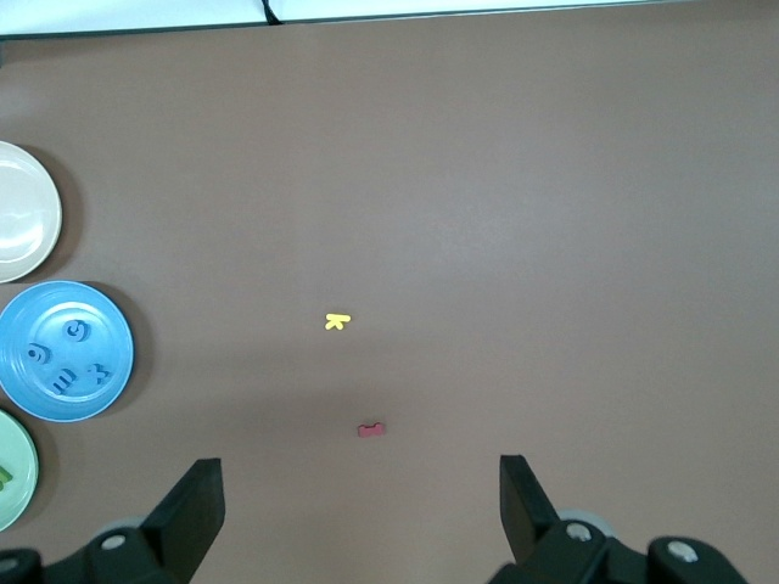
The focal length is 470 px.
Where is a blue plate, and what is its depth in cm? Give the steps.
Pixel: (66, 337)
Edge pixels: (66, 281), (66, 421)
Size in pixels = 421 - 281 = 140 px
True size ≈ 19.6 cm
Depth = focal length · true size / size in pixels = 470 · 19.6 / 140 = 65.8 cm
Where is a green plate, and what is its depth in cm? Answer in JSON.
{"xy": [26, 467], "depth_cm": 66.6}
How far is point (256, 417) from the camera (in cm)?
67.4
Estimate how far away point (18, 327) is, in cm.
66.2
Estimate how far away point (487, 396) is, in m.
0.666
